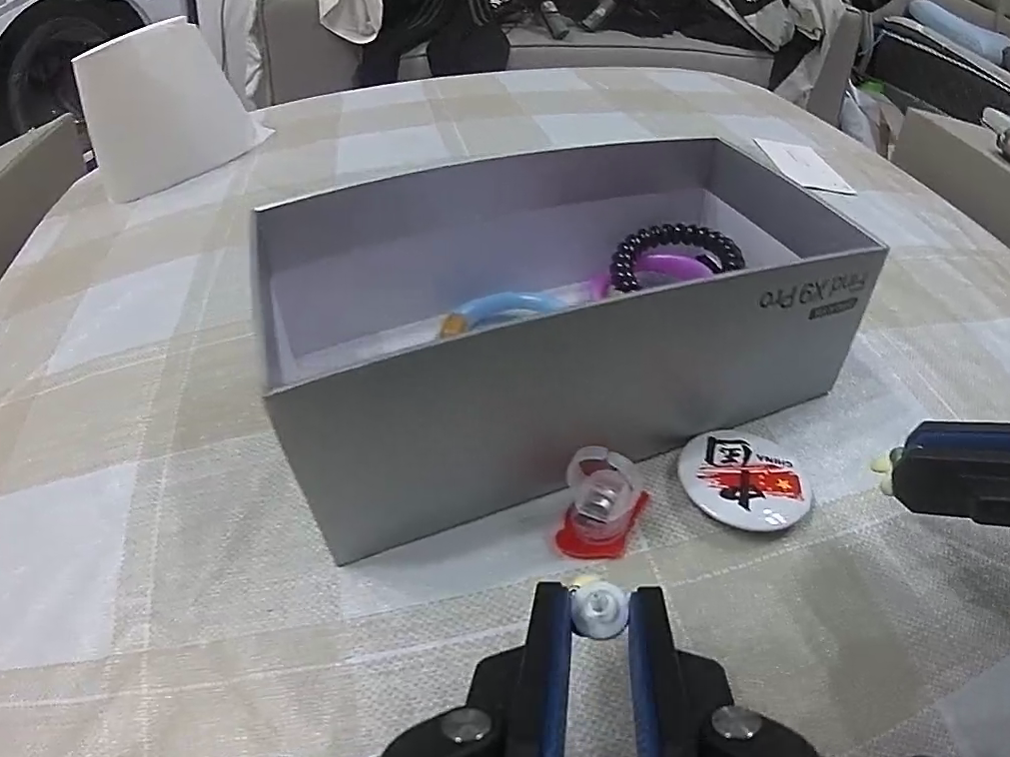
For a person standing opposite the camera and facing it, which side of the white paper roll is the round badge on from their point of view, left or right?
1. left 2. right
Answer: 1
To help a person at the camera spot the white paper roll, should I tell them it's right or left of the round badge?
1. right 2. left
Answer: 2
